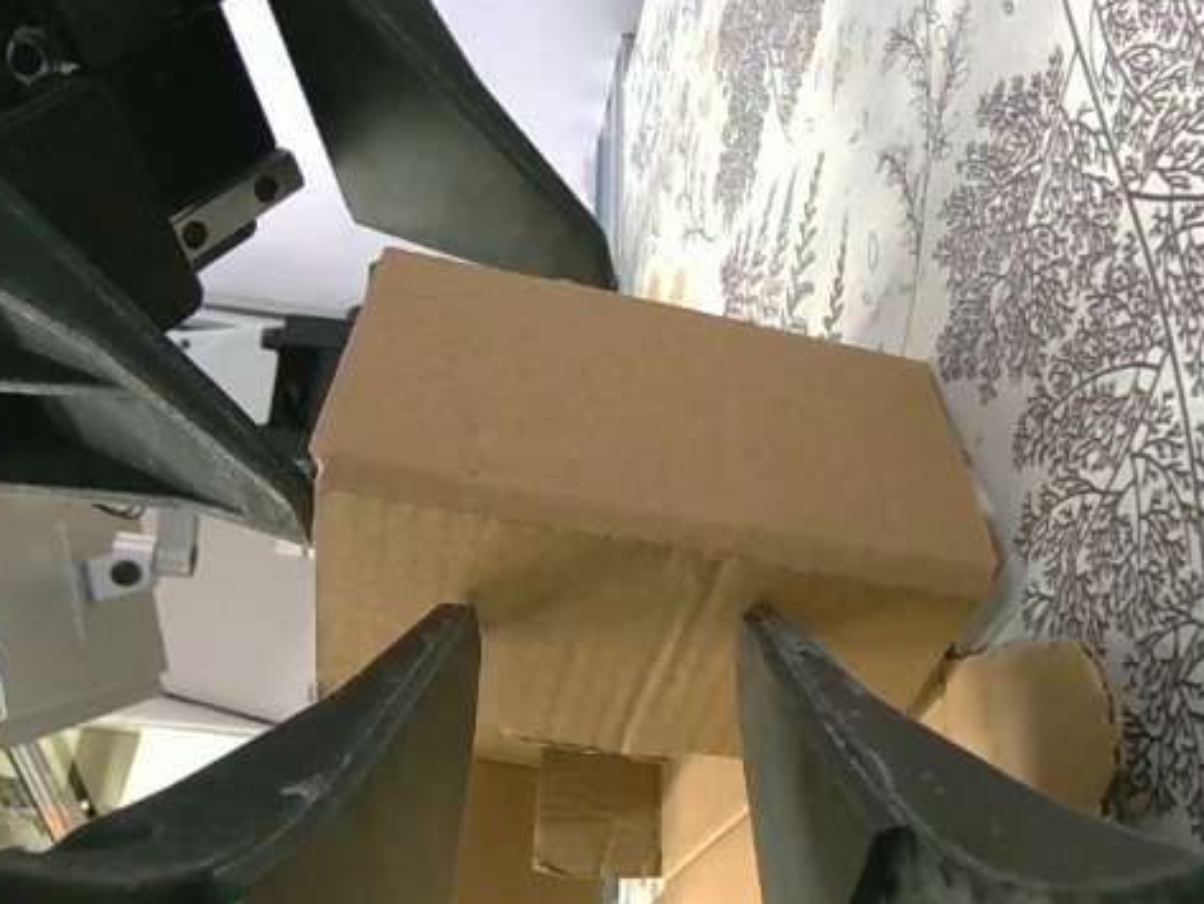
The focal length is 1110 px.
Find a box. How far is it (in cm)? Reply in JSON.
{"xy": [619, 467], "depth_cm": 14.5}
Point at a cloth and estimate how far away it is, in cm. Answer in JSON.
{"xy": [1190, 146], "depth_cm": 12.2}
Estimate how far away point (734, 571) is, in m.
0.14
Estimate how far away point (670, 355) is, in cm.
16.5
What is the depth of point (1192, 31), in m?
0.12
